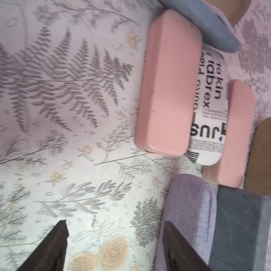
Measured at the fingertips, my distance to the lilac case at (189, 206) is 5 inches.
